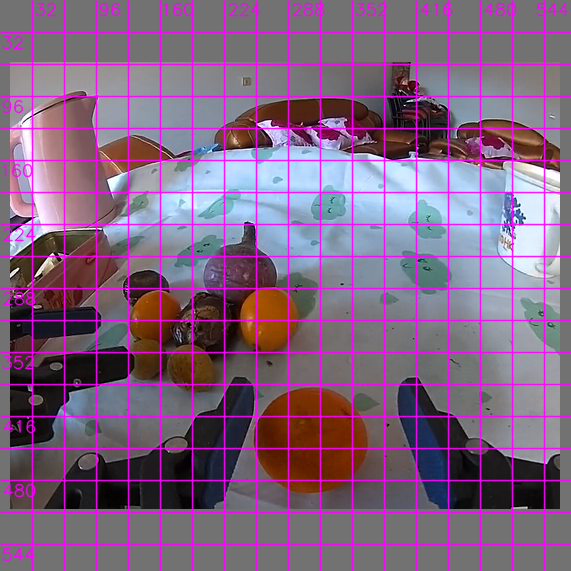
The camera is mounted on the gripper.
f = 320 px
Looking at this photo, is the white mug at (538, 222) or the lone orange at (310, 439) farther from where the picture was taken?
The white mug.

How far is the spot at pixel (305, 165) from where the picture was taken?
40.9 cm.

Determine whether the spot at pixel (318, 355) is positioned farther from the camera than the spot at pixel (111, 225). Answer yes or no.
No.

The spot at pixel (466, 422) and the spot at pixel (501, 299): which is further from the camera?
The spot at pixel (501, 299).

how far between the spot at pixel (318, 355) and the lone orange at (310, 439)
8.1 cm.

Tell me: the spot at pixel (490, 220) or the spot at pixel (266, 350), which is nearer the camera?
The spot at pixel (266, 350).

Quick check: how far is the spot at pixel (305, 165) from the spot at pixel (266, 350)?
30.5 cm.

